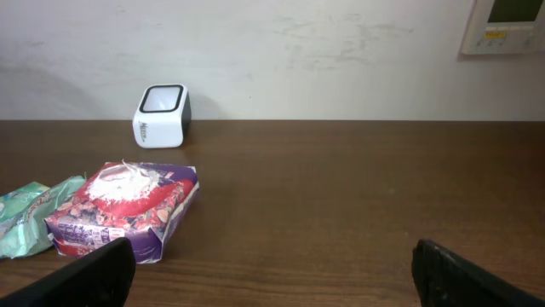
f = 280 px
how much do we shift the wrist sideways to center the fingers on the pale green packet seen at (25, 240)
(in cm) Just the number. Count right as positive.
-25.3
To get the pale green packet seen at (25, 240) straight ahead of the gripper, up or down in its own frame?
down
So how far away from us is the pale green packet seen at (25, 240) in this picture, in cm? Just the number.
28.2
